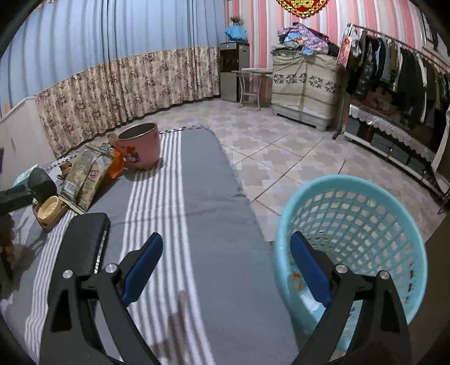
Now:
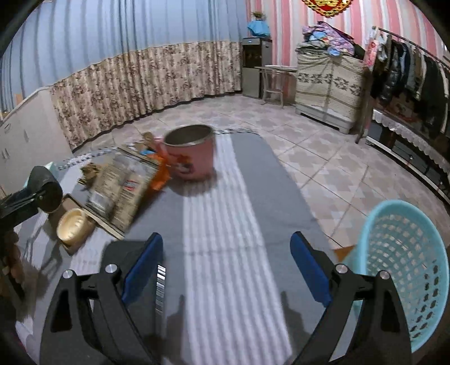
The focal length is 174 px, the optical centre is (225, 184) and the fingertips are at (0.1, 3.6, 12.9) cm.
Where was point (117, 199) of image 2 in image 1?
[83, 185]
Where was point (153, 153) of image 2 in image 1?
[113, 149]
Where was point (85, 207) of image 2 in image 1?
[60, 194]
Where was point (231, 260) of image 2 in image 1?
[156, 225]
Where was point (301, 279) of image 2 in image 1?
[216, 243]
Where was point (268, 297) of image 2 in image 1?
[181, 255]
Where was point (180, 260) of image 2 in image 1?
[121, 227]
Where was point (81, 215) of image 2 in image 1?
[57, 201]
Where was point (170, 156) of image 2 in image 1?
[121, 149]
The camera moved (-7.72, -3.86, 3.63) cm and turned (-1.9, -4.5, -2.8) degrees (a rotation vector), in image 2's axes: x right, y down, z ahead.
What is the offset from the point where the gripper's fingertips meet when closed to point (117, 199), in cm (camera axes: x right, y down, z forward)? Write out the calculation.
In image 1: (83, 185)
Lens distortion: too large to triangulate
Depth ≈ 20.9 cm
Right of the camera ≈ -15.1 cm
Down from the camera ≈ 2.1 cm
Offset = (right, down, depth) - fingertips = (-15.1, 2.1, 20.9) - (0.1, 3.6, 12.9) = (-15.2, -1.5, 8.0) cm
Between the fingers? no
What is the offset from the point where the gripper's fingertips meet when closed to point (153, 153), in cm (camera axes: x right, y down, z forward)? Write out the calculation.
In image 1: (113, 149)
Lens distortion: too large to triangulate
Depth ≈ 25.9 cm
Right of the camera ≈ -11.6 cm
Down from the camera ≈ -5.0 cm
Offset = (right, down, depth) - fingertips = (-11.6, -5.0, 25.9) - (0.1, 3.6, 12.9) = (-11.7, -8.6, 13.0) cm
Between the fingers? no
